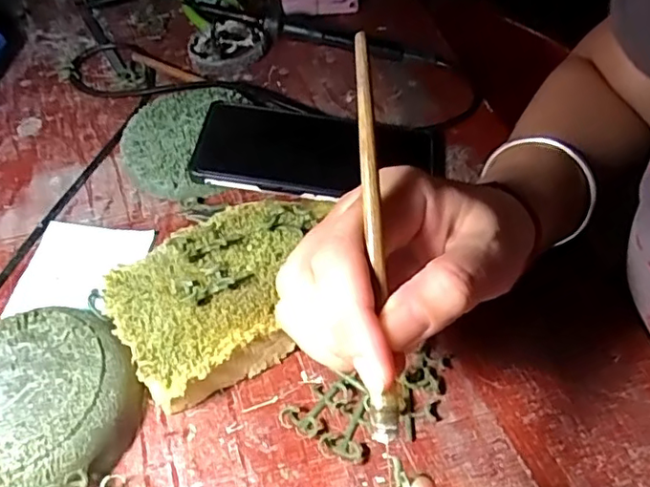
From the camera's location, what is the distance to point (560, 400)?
30.2 cm

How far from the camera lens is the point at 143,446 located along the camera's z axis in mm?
303

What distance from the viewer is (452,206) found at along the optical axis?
0.748 feet

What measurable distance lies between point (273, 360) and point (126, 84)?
0.31 m

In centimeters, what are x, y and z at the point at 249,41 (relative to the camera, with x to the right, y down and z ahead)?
(-6.7, -18.2, 52.6)

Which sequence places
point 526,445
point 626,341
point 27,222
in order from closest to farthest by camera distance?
1. point 526,445
2. point 626,341
3. point 27,222

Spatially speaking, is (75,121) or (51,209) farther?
(75,121)

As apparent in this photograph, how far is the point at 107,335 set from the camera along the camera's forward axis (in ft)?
1.02

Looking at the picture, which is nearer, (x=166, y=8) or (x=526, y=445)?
(x=526, y=445)

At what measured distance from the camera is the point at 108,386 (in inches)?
11.52

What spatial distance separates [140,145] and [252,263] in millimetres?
160

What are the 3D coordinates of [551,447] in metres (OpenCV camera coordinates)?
(0.111, 0.100, 0.288)

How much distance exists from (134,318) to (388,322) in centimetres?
16.7

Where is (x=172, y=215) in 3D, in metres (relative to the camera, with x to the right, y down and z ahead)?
(-0.105, -0.019, 0.403)

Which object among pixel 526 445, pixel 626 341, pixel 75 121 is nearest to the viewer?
pixel 526 445

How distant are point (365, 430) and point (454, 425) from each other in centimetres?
4.5

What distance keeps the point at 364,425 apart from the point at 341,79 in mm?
303

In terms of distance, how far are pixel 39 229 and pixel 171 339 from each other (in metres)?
0.17

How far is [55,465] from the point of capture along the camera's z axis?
27.1 cm

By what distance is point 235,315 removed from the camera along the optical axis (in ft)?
0.98

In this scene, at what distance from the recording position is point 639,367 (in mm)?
311

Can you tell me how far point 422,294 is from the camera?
0.646ft
